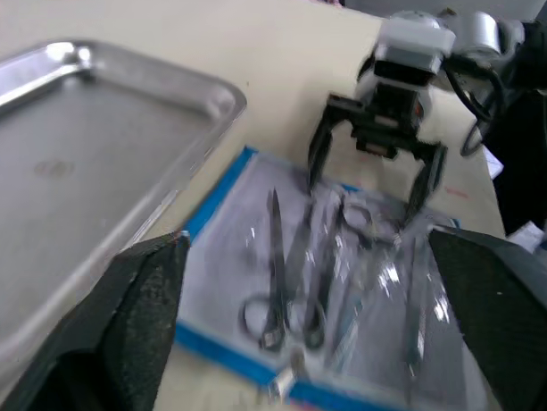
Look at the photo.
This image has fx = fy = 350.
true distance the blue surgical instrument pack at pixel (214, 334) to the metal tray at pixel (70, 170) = 16.8 centimeters
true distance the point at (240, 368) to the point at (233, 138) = 19.2 centimeters
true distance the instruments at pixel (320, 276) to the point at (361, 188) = 9.7 centimeters
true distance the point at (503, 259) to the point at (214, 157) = 23.7 centimeters
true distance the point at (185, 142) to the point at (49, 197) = 10.7 centimeters
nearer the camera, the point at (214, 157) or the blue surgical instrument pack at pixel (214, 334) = the blue surgical instrument pack at pixel (214, 334)
